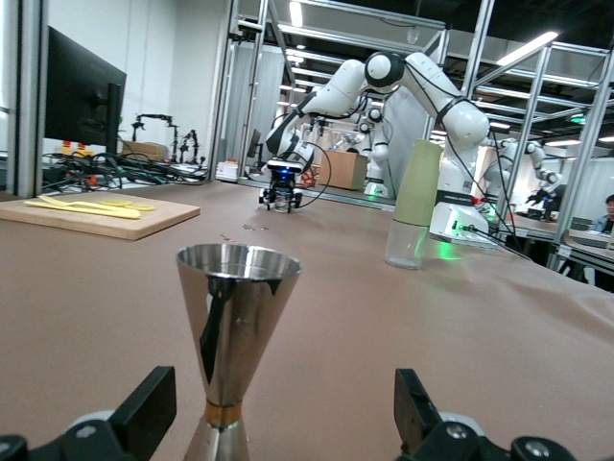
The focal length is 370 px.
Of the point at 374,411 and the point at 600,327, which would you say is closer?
the point at 374,411

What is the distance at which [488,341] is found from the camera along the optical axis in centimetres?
40.4

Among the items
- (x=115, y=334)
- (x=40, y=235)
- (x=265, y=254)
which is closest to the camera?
(x=265, y=254)

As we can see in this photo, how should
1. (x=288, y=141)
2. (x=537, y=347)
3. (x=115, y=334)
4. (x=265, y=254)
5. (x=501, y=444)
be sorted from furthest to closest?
(x=288, y=141) > (x=537, y=347) > (x=115, y=334) > (x=501, y=444) > (x=265, y=254)

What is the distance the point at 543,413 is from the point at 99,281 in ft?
1.383

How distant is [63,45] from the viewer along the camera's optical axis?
113.1 cm

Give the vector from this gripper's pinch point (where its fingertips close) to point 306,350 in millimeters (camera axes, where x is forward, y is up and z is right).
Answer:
(154, -37, 7)

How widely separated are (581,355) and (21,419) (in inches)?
19.65

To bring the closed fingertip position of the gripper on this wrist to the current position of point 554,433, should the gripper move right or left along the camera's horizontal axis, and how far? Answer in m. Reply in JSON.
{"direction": "right", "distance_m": 0.181}

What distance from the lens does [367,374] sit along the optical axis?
29.5 centimetres

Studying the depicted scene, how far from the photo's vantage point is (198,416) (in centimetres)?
21.5

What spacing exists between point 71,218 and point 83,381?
42.9cm

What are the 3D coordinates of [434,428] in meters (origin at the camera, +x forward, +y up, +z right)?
(0.109, -0.057, 0.037)

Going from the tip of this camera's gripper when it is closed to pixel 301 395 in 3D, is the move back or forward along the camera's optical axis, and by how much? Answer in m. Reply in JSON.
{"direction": "forward", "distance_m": 0.089}

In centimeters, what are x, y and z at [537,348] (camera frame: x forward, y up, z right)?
(40.8, -12.6, 25.2)

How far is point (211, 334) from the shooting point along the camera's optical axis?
12.6cm

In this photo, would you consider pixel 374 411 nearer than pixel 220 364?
No

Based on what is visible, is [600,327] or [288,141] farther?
[288,141]

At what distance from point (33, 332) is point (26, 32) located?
2.051ft

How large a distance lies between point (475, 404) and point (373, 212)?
1.416 meters

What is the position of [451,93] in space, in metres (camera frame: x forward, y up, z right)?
(1.103, 0.420, 0.421)

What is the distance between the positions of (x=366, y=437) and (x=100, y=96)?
1536mm

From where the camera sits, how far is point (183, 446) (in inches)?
7.54

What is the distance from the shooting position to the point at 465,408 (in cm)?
26.9

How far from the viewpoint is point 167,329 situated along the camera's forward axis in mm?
312

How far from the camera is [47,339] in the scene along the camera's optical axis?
0.874 ft

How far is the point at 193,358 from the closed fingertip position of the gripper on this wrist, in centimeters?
13.8
